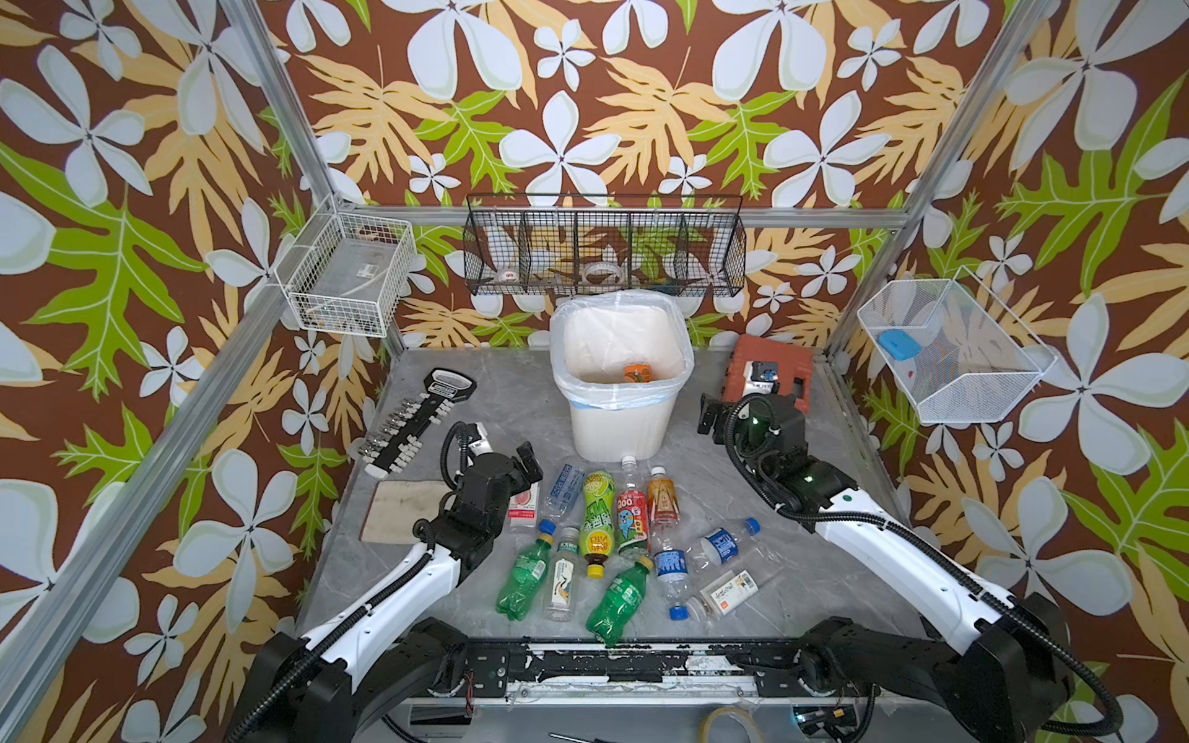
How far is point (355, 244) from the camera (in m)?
0.94
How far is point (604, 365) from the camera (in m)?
1.02
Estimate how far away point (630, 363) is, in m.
1.01
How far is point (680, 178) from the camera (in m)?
0.90
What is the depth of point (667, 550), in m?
0.84
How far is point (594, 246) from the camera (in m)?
0.98
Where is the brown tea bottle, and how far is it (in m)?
(663, 504), 0.887 m
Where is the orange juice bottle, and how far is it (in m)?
(637, 373), 0.999 m
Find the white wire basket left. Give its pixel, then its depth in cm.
(347, 273), 86.7 cm
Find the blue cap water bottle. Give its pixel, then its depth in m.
(720, 546), 0.838 m
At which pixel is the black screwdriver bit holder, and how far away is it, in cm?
(402, 433), 104.3 cm
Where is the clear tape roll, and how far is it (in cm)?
(599, 271), 100.0 cm
